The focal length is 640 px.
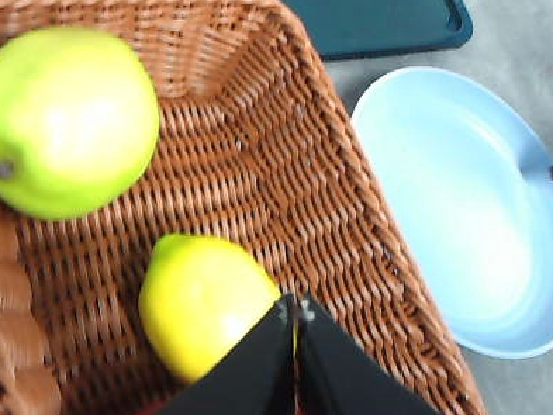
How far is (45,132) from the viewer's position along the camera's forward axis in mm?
231

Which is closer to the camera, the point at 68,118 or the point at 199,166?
the point at 68,118

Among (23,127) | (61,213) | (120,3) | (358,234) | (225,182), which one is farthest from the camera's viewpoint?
(225,182)

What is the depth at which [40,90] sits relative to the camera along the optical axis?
0.762 ft

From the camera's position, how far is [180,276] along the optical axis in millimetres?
257

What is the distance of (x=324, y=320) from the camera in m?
0.118

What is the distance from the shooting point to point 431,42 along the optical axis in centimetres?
48.2

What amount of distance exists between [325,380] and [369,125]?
34.5cm

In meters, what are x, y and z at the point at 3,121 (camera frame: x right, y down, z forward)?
(-0.097, -0.031, 0.230)

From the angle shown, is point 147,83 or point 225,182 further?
point 225,182

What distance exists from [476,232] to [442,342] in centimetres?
15.2

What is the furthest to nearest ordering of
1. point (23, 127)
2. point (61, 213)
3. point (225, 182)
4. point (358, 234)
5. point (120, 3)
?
point (225, 182), point (358, 234), point (120, 3), point (61, 213), point (23, 127)

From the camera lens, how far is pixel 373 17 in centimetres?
46.9

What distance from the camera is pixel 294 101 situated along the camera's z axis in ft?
1.112

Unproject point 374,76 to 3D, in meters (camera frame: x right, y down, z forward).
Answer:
(0.070, -0.094, 0.452)

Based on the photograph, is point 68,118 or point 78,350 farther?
point 78,350

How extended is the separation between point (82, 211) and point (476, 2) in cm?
42.7

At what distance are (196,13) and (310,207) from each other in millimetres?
115

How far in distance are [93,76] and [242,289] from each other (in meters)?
0.101

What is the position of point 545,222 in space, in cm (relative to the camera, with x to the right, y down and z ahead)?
(20.1, 1.2, 47.5)

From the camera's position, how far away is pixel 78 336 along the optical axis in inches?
10.75

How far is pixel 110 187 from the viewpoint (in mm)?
257

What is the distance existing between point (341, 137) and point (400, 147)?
0.391 ft
